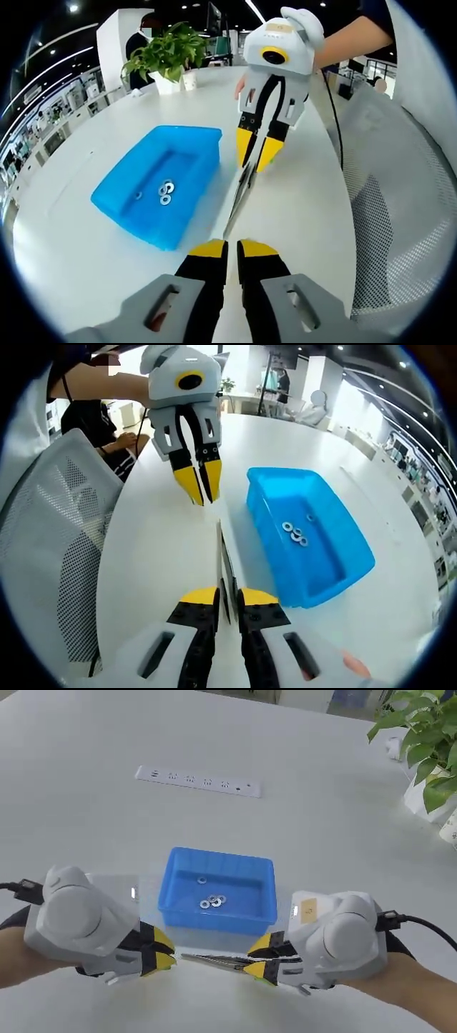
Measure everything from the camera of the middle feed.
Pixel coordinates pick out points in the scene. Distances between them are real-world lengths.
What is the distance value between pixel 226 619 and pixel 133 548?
0.134 m

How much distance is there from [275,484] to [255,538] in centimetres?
8.4

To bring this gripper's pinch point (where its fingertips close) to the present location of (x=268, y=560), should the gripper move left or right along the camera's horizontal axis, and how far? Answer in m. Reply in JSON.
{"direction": "right", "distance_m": 0.039}

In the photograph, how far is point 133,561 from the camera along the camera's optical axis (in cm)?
14.5

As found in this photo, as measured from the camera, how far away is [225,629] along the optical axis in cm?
11.4

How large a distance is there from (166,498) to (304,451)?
1.303 feet

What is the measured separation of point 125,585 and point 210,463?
0.168m

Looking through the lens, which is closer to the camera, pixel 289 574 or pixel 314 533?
pixel 289 574

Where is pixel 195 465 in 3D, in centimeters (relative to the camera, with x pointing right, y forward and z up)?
(-6.8, 27.5, 10.6)

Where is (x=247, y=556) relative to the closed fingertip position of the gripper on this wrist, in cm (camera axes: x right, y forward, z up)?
(1.6, 4.1, 2.0)

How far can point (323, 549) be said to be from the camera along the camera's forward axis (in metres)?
0.176

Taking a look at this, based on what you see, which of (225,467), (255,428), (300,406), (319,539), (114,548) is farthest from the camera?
(300,406)

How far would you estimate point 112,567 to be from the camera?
13.5 centimetres

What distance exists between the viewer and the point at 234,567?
0.157m

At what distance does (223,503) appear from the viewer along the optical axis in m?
0.214

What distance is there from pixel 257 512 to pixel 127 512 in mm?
186

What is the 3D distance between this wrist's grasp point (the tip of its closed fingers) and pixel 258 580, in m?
0.036

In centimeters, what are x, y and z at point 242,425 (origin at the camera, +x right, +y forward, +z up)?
(4.4, 47.0, 34.2)

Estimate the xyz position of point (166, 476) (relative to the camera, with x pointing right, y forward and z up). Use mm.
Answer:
(-113, 245, 78)

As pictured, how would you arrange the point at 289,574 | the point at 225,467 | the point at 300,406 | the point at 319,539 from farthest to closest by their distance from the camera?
the point at 300,406, the point at 225,467, the point at 319,539, the point at 289,574

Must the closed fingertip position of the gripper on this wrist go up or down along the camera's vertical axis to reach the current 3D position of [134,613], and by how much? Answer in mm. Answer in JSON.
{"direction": "down", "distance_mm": 34}

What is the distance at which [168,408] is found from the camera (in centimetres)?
12.6

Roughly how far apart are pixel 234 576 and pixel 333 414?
4.889 m

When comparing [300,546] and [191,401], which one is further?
[300,546]

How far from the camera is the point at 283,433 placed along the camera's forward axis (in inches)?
18.55

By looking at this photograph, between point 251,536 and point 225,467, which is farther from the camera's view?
point 225,467

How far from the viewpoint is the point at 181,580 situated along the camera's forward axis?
14.2 centimetres
